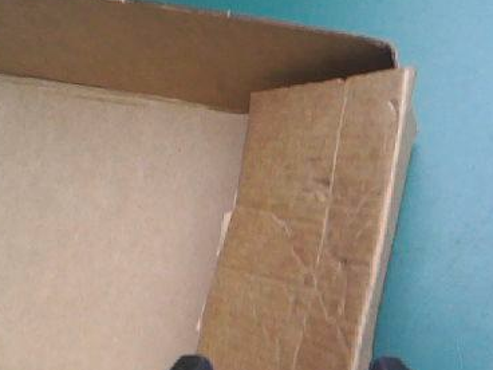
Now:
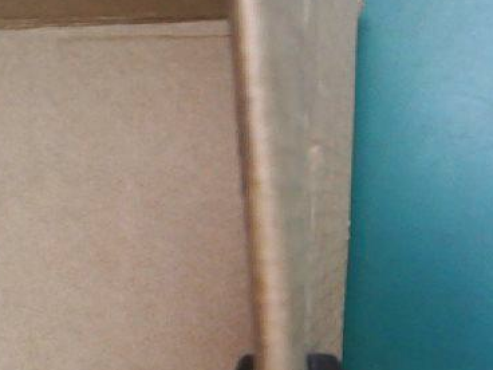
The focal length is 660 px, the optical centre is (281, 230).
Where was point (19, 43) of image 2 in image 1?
[150, 160]
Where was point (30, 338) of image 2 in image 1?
[155, 326]
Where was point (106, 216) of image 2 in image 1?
[201, 250]
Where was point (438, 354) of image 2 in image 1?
[391, 307]
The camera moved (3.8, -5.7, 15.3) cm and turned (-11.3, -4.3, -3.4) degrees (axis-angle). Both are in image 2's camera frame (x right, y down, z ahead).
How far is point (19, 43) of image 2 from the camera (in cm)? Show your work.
Same point in image 1: (150, 160)
Lens distortion: small
Without the rotation = (150, 160) rotated by (11.3, 4.3, 3.4) degrees = (205, 19)
Shift in x = 205 - 19 = 186 px
Pixels from centre = 205 - 281 = -76 px
Depth = (focal length · move right - pixels from centre · move ahead) / shift = (660 · 3.8 - (-76) · 15.3) / 186 = (2508 - (-1162.8)) / 186 = 3670.8 / 186 = 19.7 cm
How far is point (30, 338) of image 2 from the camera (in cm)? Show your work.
Same point in image 1: (155, 326)
Lens distortion: small
Without the rotation = (155, 326) rotated by (11.3, 4.3, 3.4) degrees = (205, 189)
Shift in x = 205 - 30 = 175 px
Pixels from centre = 205 - 281 = -76 px
Depth = (focal length · move right - pixels from centre · move ahead) / shift = (660 · 3.8 - (-76) · 15.3) / 175 = (2508 - (-1162.8)) / 175 = 3670.8 / 175 = 21.0 cm
